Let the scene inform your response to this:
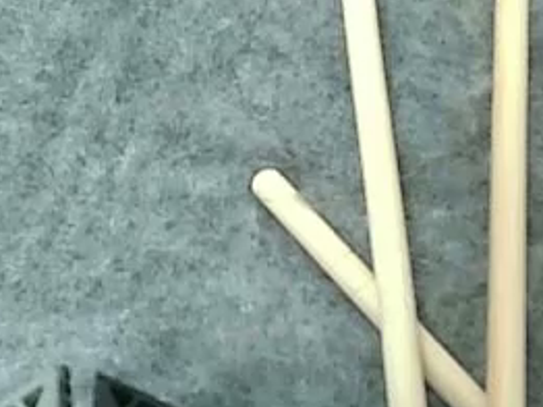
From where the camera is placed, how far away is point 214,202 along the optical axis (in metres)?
0.157

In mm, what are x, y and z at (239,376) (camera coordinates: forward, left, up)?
(149, 5, -28)

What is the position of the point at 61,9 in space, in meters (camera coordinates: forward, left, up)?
(0.163, 0.037, 0.034)

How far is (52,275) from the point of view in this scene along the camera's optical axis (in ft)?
0.490

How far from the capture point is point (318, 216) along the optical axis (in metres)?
0.157

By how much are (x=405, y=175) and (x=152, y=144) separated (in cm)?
4.3

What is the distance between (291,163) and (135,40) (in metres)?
0.035

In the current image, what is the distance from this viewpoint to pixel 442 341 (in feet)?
0.510

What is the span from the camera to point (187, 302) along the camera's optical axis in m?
0.151

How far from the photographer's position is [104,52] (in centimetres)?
16.2

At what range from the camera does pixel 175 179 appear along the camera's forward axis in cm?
15.7

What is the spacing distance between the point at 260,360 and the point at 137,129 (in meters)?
0.044

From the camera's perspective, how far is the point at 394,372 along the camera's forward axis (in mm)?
149

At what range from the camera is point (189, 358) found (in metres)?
0.148

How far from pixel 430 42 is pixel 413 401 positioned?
2.49 inches

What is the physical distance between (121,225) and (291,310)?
31mm

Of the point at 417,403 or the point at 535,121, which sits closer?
the point at 417,403

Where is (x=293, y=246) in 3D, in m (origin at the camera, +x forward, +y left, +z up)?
(0.156, -0.004, -0.007)

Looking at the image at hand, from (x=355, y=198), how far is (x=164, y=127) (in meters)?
0.034
